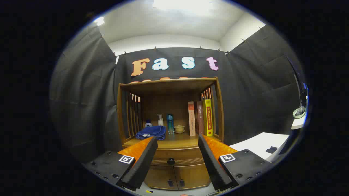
Input: Can you tell if the folded blue towel at pixel <151, 132> is more than 300 millimeters away from the camera?
Output: Yes
Input: Compare the depth of point <151, 50> and the small lidded cup at pixel <179, 128>; which is closer to the camera?
Output: The small lidded cup at pixel <179, 128>
Input: depth from camera for the small dark round knob at pixel <170, 161>
Output: 354 millimeters
Input: Estimate the distance from the camera to point <149, 58>.
Output: 1328 millimeters
Input: Tell me how far it is between the small lidded cup at pixel <179, 128> and the folded blue towel at pixel <151, 132>.
Output: 237 millimeters
Input: I want to know how far point <243, 107> is from the small dark round knob at pixel <170, 161>.
Output: 1375 millimeters
